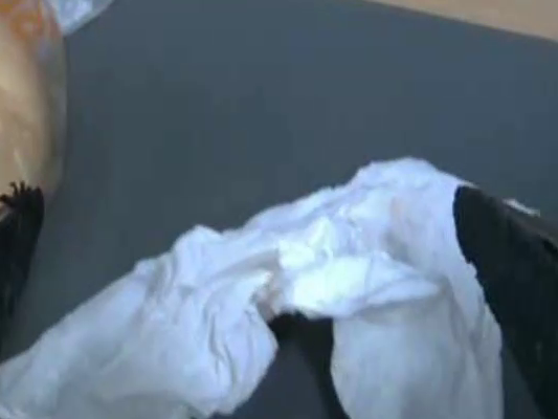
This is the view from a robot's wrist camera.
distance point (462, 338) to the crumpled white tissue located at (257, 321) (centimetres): 5.1
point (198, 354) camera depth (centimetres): 11.2
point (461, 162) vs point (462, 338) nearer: point (462, 338)
